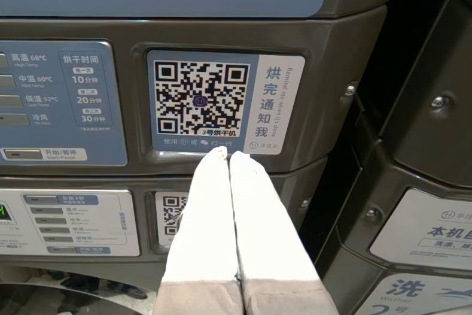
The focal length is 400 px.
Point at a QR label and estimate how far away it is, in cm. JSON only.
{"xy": [169, 199], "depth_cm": 34.7}
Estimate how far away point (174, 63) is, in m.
0.244
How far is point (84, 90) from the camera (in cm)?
25.4
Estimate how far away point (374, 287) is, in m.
0.456
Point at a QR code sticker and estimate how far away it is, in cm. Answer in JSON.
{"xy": [201, 87], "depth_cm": 25.9}
